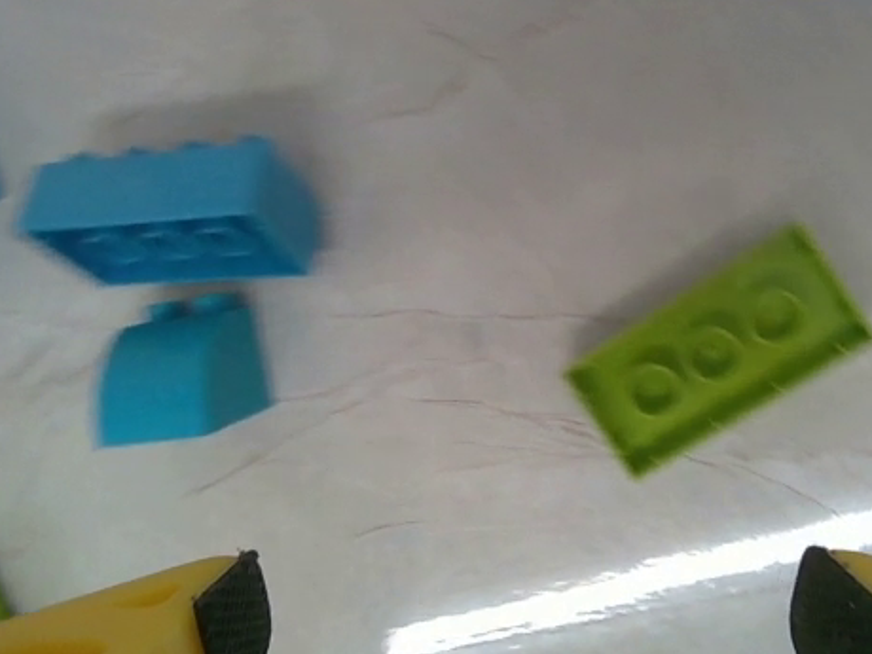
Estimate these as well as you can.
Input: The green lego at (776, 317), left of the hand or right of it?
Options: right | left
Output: right
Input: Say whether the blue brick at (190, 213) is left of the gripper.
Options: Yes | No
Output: Yes
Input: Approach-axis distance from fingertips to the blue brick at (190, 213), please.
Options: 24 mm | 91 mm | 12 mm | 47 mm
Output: 91 mm
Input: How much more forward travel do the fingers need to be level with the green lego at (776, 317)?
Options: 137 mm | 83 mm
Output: 83 mm
